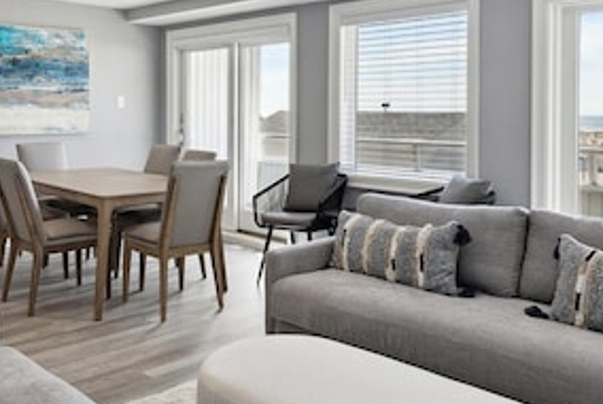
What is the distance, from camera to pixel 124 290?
435 cm

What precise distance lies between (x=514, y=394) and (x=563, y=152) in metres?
2.08

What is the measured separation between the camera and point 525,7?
13.0 feet

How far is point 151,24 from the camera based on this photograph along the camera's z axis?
22.2 feet

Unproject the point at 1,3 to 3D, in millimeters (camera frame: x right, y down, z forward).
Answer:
(-2691, -1792, 5782)

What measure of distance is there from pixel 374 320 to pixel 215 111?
4.18 metres

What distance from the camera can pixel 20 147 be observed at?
5.54 m

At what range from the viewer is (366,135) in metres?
5.13

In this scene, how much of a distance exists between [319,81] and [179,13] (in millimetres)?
1630

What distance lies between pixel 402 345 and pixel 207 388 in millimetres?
894

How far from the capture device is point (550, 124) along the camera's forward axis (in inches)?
156

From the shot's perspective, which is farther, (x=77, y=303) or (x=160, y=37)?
(x=160, y=37)

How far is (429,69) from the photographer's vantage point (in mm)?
4649

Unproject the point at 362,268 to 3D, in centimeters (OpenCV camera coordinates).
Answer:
(30, 32, 329)

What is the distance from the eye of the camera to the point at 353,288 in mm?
3052

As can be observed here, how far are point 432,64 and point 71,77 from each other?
11.7 ft

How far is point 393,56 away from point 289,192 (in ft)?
4.29

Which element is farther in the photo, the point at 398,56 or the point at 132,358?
the point at 398,56

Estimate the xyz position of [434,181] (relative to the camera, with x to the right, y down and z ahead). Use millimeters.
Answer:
(953, -158, 4691)

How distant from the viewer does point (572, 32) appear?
153 inches

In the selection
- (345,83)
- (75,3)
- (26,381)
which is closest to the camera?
(26,381)

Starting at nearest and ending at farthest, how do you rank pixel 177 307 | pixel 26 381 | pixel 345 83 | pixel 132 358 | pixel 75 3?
pixel 26 381 → pixel 132 358 → pixel 177 307 → pixel 345 83 → pixel 75 3

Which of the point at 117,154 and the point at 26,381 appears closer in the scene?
the point at 26,381
